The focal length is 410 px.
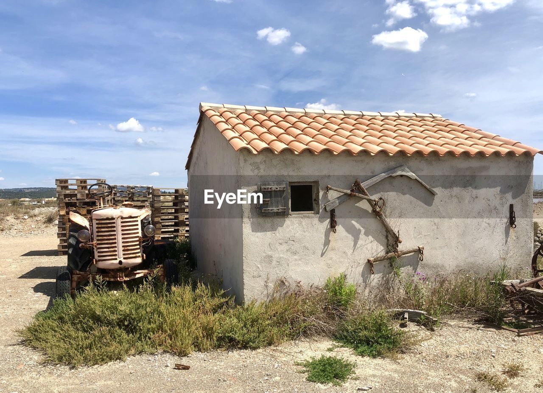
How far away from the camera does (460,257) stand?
7.46 m

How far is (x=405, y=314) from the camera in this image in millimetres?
6289

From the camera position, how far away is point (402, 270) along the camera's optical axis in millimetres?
7090

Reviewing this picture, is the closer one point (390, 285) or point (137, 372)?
point (137, 372)

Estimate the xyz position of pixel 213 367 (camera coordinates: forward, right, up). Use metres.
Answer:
(4.90, -0.69, -2.03)

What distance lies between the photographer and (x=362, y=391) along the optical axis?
4312mm

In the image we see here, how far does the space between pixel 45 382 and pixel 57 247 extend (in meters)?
11.1

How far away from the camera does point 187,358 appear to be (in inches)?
202

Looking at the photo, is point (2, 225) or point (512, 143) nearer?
point (512, 143)

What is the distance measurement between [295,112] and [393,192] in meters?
2.99

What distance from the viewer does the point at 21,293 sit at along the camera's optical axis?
8.55 m

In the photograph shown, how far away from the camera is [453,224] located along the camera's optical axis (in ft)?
24.3

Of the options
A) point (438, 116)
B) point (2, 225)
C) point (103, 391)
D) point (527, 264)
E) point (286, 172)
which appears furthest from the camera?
point (2, 225)

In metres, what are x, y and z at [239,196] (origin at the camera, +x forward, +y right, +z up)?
(6.33, -0.49, 0.01)

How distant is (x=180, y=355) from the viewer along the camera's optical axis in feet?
17.1

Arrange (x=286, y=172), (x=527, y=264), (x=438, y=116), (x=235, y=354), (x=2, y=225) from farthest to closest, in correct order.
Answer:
(x=2, y=225)
(x=438, y=116)
(x=527, y=264)
(x=286, y=172)
(x=235, y=354)

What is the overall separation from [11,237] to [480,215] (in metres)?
19.6

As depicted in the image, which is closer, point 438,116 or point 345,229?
point 345,229

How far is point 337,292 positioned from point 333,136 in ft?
9.07

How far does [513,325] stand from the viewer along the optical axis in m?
6.22

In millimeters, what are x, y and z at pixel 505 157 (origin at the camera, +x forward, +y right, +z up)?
(7680, 4358, 718)

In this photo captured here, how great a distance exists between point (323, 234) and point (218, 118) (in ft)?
9.57

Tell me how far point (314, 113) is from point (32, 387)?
6.95 metres
